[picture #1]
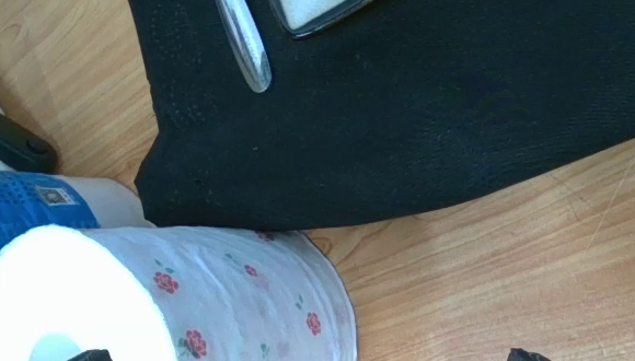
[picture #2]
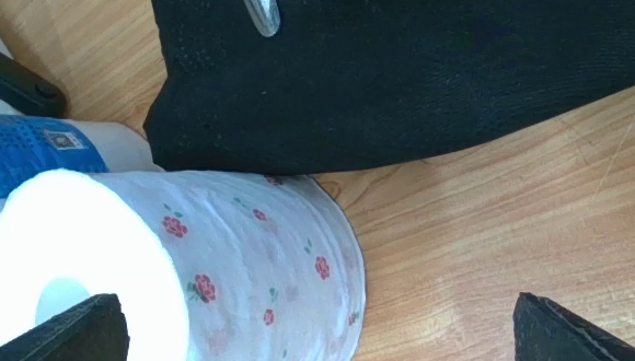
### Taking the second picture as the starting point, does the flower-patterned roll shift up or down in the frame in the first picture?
down

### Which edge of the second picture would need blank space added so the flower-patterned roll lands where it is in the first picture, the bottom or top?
top

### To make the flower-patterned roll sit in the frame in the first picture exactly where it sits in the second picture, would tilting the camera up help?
no

